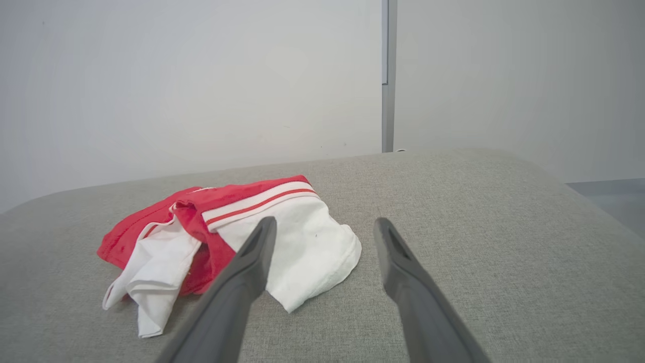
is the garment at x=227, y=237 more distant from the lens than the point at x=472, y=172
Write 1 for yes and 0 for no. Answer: 0
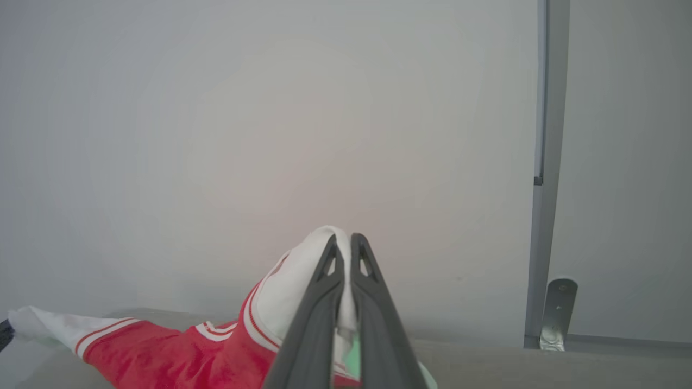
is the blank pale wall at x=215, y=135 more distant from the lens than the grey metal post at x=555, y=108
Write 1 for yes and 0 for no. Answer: 1
